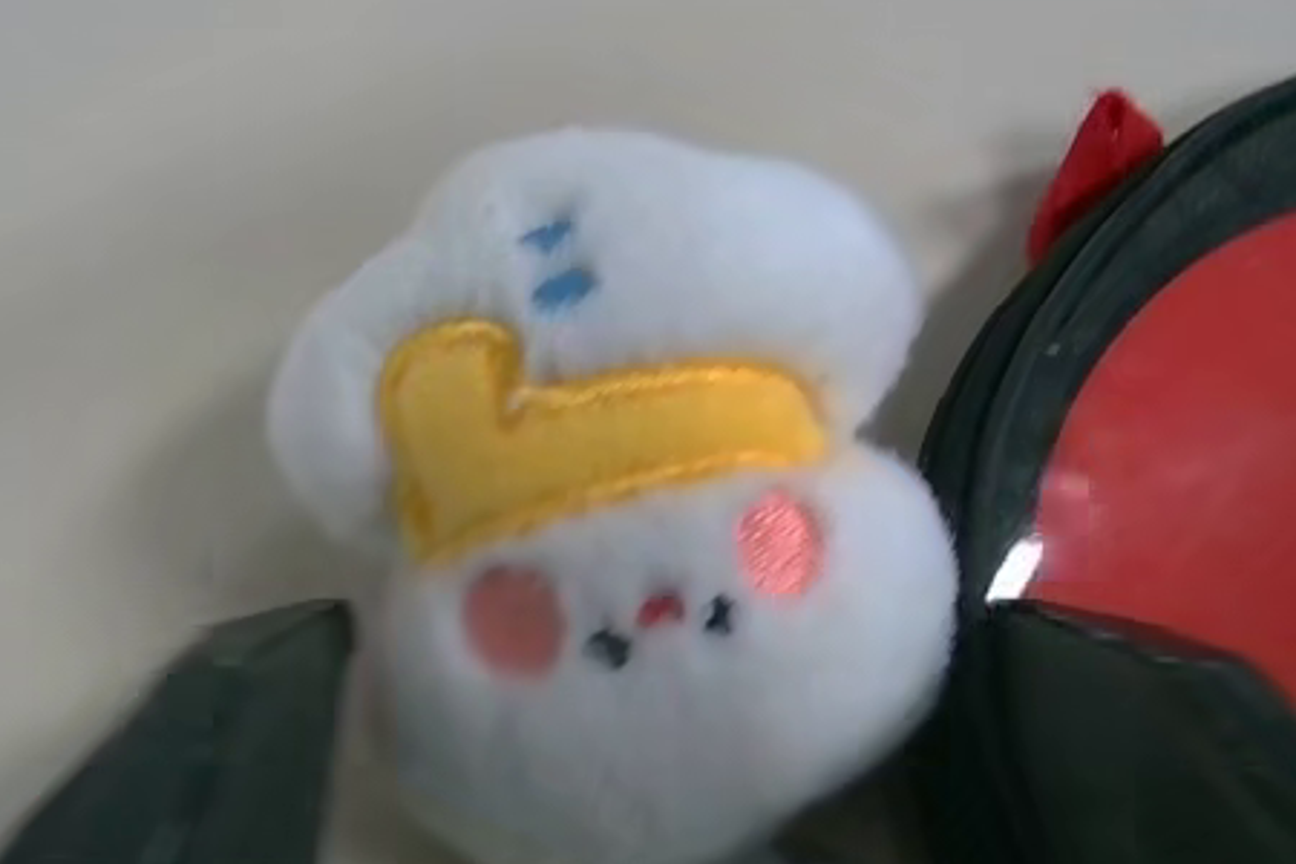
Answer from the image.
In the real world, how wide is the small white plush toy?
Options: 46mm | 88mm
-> 46mm
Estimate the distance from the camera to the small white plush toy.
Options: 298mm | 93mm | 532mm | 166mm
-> 93mm
